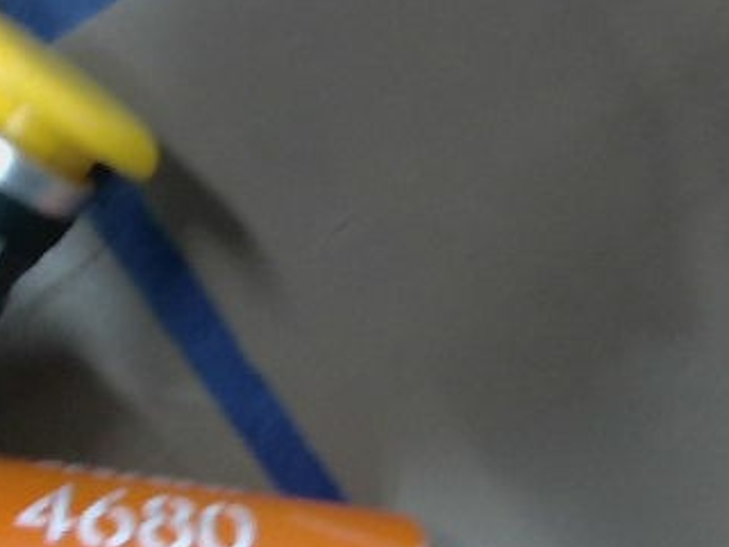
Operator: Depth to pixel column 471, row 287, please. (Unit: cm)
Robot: 19.3 cm
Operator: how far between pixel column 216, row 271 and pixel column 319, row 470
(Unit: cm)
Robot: 4.2 cm
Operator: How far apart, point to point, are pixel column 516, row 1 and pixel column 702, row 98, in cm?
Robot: 3.9 cm
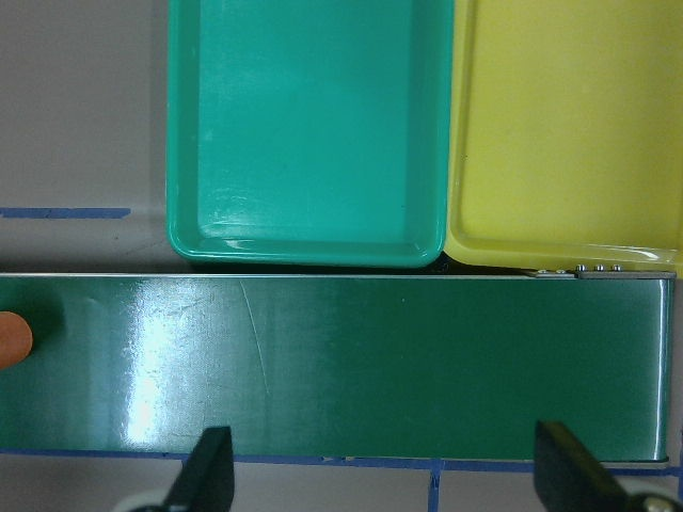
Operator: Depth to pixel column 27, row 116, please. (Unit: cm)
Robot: 47.5 cm
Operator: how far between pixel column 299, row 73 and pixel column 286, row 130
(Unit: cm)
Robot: 5.4 cm
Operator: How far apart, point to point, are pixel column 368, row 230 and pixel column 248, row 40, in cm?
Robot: 20.8 cm
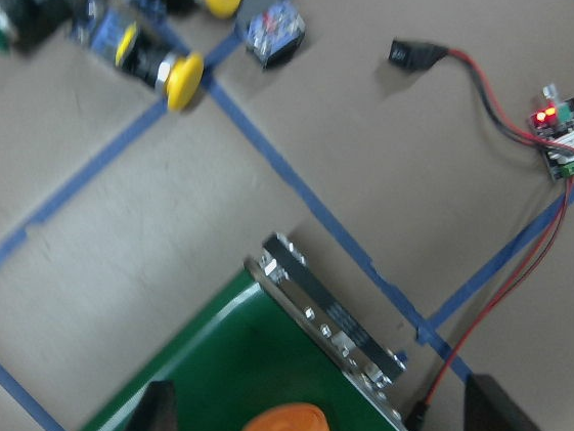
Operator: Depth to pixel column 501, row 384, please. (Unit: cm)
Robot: 34.6 cm
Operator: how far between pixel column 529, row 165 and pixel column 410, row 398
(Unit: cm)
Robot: 18.7 cm
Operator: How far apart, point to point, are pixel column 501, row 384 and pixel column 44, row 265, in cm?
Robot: 33.4 cm
